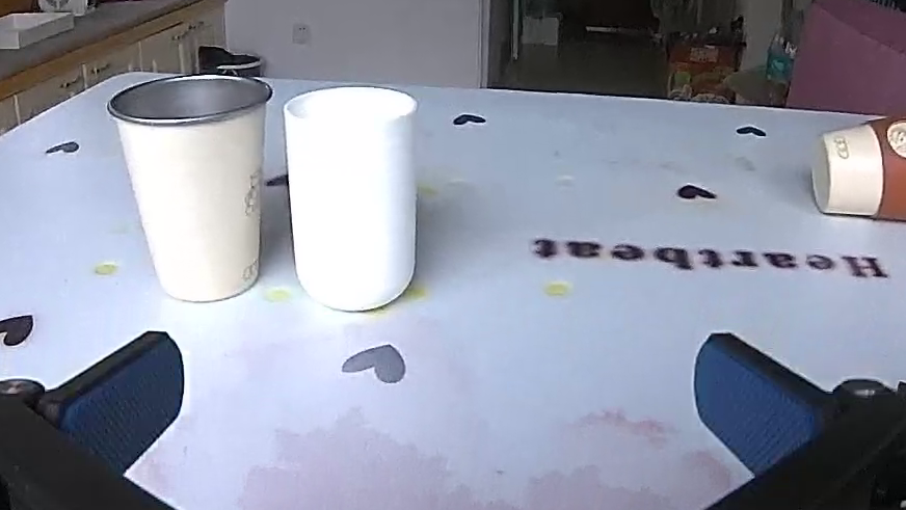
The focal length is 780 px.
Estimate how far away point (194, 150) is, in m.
0.340
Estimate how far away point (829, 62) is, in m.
1.330
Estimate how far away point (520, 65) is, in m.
3.778
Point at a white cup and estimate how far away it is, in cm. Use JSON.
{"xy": [350, 138], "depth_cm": 33.5}
